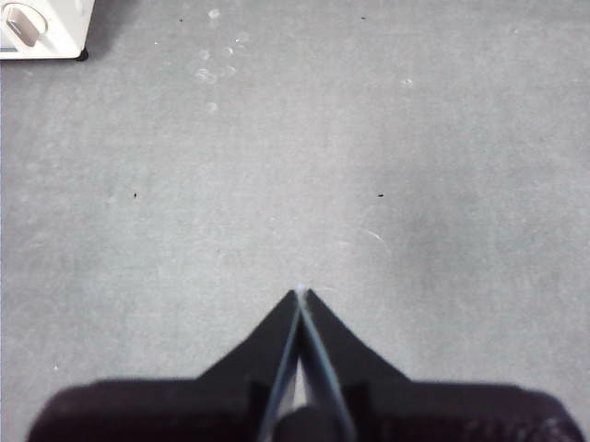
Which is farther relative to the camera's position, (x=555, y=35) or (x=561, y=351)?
(x=555, y=35)

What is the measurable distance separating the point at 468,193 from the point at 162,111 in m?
0.338

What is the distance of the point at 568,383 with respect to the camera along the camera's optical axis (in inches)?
14.11

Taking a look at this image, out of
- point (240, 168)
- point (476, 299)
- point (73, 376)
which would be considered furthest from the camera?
point (240, 168)

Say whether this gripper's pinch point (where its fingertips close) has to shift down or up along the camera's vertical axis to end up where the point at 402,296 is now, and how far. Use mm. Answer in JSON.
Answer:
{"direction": "down", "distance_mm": 46}

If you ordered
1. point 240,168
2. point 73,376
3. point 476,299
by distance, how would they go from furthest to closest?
point 240,168 → point 476,299 → point 73,376

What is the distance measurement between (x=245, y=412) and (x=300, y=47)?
0.503 m

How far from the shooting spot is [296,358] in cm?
11.4

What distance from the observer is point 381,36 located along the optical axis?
50.8 cm

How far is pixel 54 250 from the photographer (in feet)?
1.291

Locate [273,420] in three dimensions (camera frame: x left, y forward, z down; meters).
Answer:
(0.006, 0.080, 0.039)

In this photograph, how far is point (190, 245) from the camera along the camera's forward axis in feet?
1.312

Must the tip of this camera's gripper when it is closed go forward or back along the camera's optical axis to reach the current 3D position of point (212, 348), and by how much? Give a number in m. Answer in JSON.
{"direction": "forward", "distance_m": 0.230}

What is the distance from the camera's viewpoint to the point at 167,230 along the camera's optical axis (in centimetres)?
40.5

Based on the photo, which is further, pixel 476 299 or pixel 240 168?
pixel 240 168

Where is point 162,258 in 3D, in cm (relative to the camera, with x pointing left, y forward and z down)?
(13.2, 39.4, 3.7)

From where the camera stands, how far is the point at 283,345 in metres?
0.091

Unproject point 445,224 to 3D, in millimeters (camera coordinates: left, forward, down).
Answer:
(-143, 414, 4)

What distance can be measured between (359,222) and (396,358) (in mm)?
131

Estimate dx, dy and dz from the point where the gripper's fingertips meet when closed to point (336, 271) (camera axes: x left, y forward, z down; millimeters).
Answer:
(-32, 259, 23)

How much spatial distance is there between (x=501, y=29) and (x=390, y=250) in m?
0.329

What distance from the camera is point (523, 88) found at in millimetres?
481

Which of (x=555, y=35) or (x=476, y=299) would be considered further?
(x=555, y=35)

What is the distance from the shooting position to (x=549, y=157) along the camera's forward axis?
447 mm

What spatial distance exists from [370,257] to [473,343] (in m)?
0.117

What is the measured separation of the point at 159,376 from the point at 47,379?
9.3cm

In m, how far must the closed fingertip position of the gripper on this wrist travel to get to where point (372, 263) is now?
0.272
